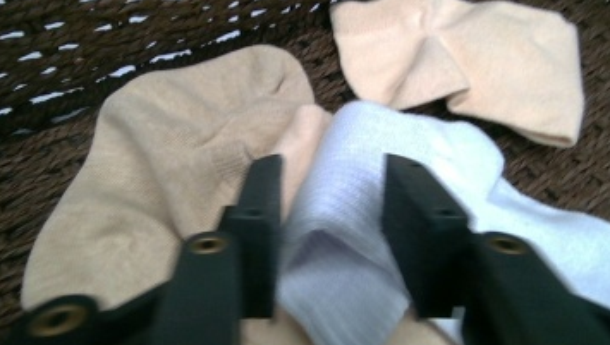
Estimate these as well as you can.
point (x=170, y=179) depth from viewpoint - 130mm
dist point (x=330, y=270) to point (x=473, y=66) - 130mm
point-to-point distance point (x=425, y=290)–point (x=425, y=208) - 17mm
